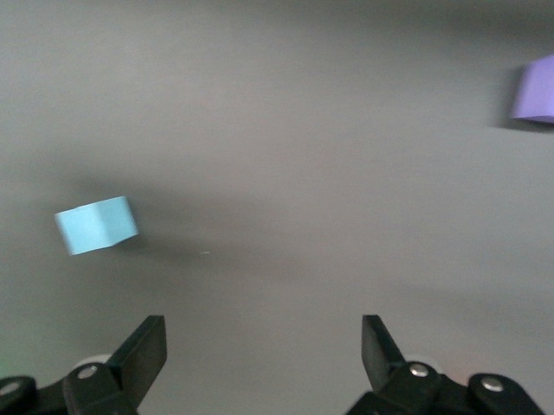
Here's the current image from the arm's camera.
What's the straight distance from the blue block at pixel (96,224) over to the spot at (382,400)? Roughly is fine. 431 millimetres
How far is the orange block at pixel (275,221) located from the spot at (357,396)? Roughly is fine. I'd need a view that shows the orange block, and this one doesn't.
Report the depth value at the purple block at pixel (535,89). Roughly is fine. 348 millimetres
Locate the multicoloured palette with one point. I don't see a multicoloured palette.
